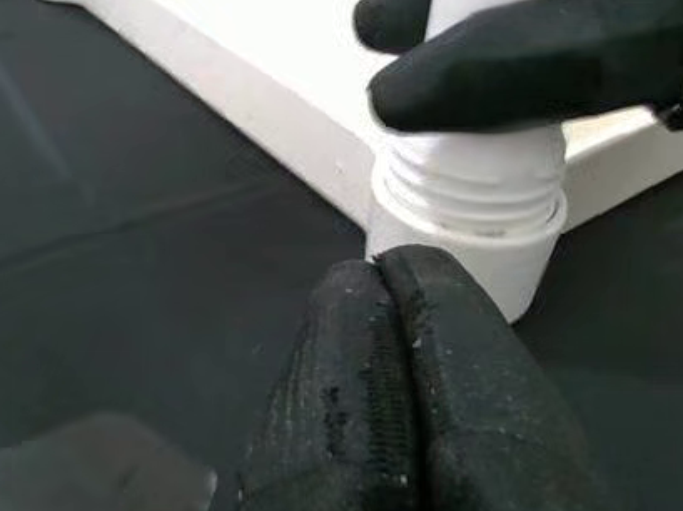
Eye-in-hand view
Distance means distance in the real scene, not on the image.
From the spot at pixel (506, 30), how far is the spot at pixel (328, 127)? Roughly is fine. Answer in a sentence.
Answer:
My estimate is 0.11 m.
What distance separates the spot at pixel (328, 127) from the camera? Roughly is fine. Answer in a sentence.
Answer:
It's about 0.25 m away.
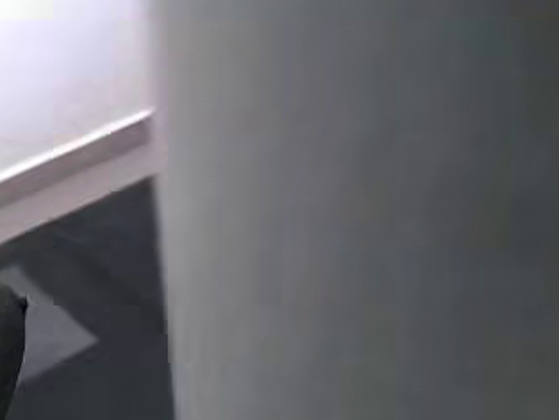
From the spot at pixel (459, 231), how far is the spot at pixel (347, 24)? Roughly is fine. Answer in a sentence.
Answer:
My estimate is 0.02 m.
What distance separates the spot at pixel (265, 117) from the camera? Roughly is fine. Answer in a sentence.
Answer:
It's about 0.05 m away.
